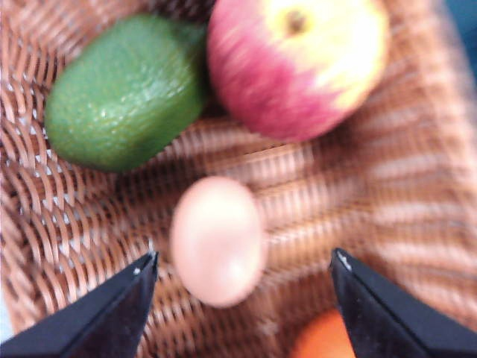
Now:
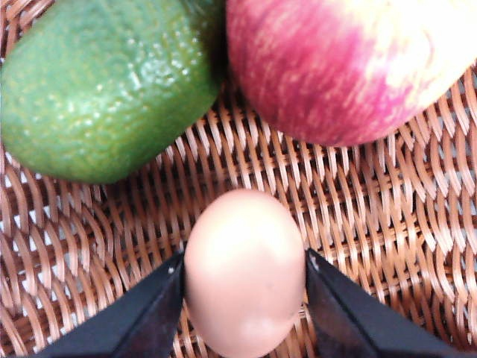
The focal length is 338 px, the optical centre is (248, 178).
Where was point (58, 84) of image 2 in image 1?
[94, 97]
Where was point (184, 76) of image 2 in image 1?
[179, 92]
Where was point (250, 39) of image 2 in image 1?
[221, 66]
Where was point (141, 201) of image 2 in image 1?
[146, 190]
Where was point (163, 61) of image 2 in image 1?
[165, 82]
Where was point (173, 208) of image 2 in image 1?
[171, 195]
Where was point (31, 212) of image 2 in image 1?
[65, 195]
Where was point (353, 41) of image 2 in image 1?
[283, 66]
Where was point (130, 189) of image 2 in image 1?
[138, 180]
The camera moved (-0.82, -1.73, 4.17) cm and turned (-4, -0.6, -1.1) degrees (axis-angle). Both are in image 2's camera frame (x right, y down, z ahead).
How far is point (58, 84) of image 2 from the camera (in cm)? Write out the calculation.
In image 1: (94, 97)
Lens distortion: small
With the camera's turn undone = (94, 97) rotated by (4, 0.6, 1.1) degrees = (97, 69)
Disparity in x = 97 − 58 = 39 px
Pixels from centre = 97 − 248 = -151 px
Depth = (focal length × move right − pixels from centre × move ahead) / disparity = (338 × (-0.82) − (-151) × 4.17) / 39 = (-277.16 − (-629.67)) / 39 = 352.51 / 39 = 9.0 cm
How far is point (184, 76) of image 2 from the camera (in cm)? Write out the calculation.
In image 1: (179, 92)
Lens distortion: small
With the camera's turn undone = (179, 92) rotated by (4, 0.6, 1.1) degrees = (183, 65)
Disparity in y = 65 − 76 = -11 px
Pixels from centre = 65 − 178 = -113 px
Depth = (focal length × move down − pixels from centre × move ahead) / disparity = (338 × (-1.73) − (-113) × 4.17) / (-11) = (-584.74 − (-471.21)) / (-11) = -113.53 / (-11) = 10.3 cm
